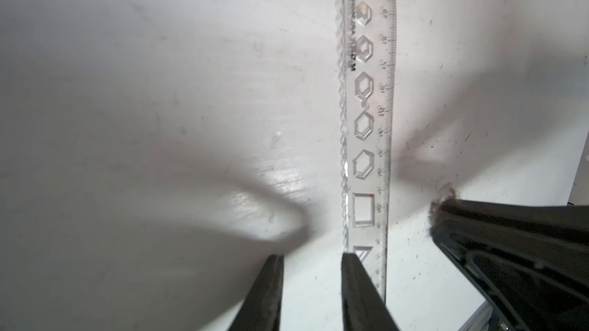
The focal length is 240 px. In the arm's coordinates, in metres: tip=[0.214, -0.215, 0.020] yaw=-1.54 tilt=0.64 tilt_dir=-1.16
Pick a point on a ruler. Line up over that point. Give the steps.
Ruler: at (367, 2)
Where the gripper would land: (307, 254)
Offset right in the image: about 0.026 m
Offset up in the image: about 0.094 m
Image right, in the arm's axes = (cos(yaw), sin(yaw)) = (cos(-1.54), sin(-1.54)) = (0.031, -1.000)
Image up, in the arm's axes = (-sin(yaw), cos(yaw)) = (1.000, 0.031)
Move = offset right * image right + offset up * image up = 0.026 * (0.031, -1.000) + 0.094 * (1.000, 0.031) = (0.095, -0.023) m
New position = tip + move = (0.214, -0.215) + (0.095, -0.023) = (0.309, -0.238) m
Length of the move = sqrt(0.095^2 + (-0.023)^2) = 0.098 m
Lined up before moving (within 0.02 m)? 0.098 >= 0.02, so no
